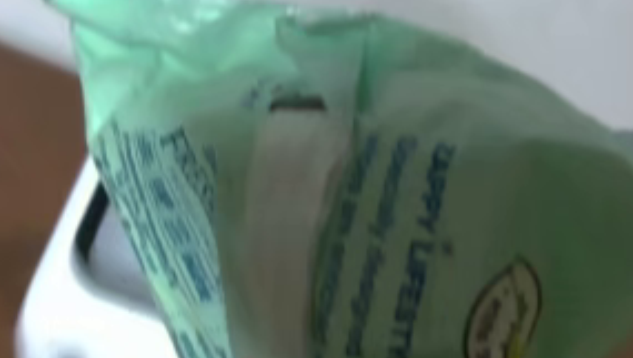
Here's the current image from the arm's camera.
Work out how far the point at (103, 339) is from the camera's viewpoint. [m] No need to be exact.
The depth is 0.23m.
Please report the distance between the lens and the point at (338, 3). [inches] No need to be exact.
Roughly 11in from the viewpoint.
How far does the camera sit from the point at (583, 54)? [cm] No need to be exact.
26cm or so.
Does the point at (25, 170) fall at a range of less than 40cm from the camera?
Yes.
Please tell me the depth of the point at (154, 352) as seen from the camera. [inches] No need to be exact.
9in or so.
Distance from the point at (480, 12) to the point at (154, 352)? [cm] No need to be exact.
The distance is about 16cm.
